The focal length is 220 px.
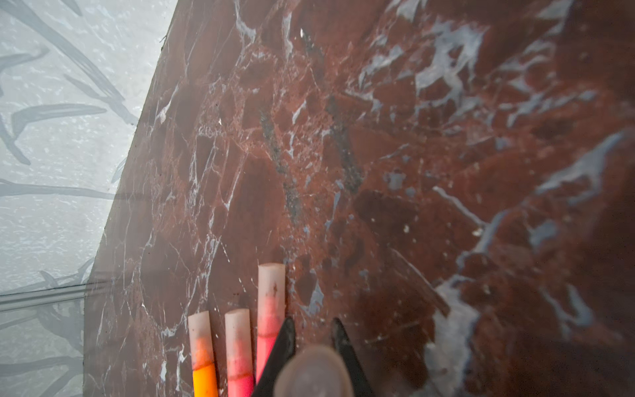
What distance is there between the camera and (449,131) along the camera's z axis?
3.36 inches

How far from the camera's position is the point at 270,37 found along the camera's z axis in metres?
0.164

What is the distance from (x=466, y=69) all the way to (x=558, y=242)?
62mm

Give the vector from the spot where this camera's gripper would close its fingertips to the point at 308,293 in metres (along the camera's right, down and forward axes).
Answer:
(0.001, -0.003, 0.027)

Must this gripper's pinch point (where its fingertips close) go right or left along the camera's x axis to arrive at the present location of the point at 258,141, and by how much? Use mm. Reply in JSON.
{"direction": "left", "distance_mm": 36}

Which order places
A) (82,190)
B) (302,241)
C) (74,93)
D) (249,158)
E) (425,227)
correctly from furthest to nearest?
(82,190), (74,93), (249,158), (302,241), (425,227)

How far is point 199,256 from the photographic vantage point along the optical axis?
20.8 cm

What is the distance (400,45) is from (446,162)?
0.055 metres

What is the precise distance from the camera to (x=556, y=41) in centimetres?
6.9

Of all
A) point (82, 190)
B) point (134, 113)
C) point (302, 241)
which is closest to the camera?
point (302, 241)

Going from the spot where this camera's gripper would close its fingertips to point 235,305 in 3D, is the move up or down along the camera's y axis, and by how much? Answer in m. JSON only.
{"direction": "down", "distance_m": 0.022}

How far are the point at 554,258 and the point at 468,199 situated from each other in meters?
0.026

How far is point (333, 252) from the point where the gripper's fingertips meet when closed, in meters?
0.035

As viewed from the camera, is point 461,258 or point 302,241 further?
point 302,241

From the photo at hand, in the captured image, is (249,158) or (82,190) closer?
(249,158)

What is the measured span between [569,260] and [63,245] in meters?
0.852

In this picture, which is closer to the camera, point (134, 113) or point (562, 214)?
point (562, 214)

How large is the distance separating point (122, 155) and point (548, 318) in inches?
24.44

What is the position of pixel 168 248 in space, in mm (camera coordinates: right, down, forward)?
(-162, 52, 257)

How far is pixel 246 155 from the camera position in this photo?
6.74 inches

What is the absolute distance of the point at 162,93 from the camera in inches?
12.58

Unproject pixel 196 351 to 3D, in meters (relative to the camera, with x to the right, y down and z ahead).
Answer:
(-0.086, 0.109, 0.171)

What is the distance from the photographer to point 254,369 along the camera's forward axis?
0.143 metres

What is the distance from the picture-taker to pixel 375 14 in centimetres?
11.0

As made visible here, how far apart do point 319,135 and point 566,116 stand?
93 millimetres

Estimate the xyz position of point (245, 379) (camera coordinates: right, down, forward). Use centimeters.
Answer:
(-3.9, 10.3, 13.7)

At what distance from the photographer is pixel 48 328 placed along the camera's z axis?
607 mm
